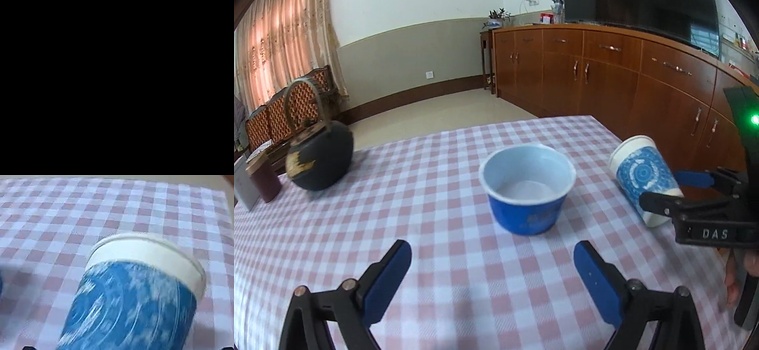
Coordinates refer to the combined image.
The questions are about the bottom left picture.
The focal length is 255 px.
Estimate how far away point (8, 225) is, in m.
0.25
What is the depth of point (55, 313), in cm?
17.4
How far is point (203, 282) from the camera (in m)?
0.13
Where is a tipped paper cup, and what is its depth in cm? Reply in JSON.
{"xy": [129, 327], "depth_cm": 10.2}
